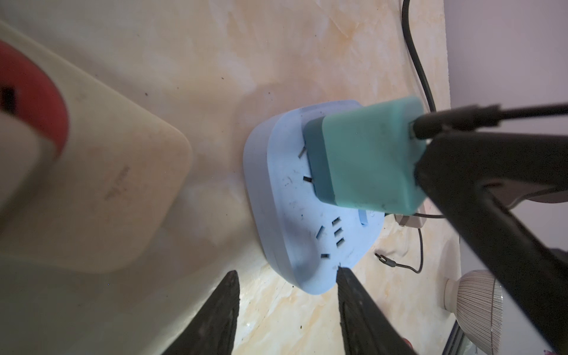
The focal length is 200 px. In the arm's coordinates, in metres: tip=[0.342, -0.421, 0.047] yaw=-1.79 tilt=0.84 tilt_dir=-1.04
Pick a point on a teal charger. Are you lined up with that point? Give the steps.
Teal charger: at (364, 151)
Where the gripper would land, going straight down: (254, 264)
Error right in the image: about 0.009 m
Error up in the image: about 0.056 m
Image right, in the arm's axes = (cos(yaw), sin(yaw)) = (cos(-1.79), sin(-1.79)) = (-0.217, -0.976)
Image up, in the arm's axes = (-sin(yaw), cos(yaw)) = (0.976, -0.217)
Move = error right * image right + error up * image up = 0.009 * (-0.217, -0.976) + 0.056 * (0.976, -0.217) = (0.053, -0.021) m
Target = tip + move = (0.342, -0.421) + (0.053, -0.021) = (0.395, -0.442) m
Distance to move = sqrt(0.053^2 + (-0.021)^2) = 0.057 m
Lined up (within 0.02 m)? 0.057 >= 0.02, so no
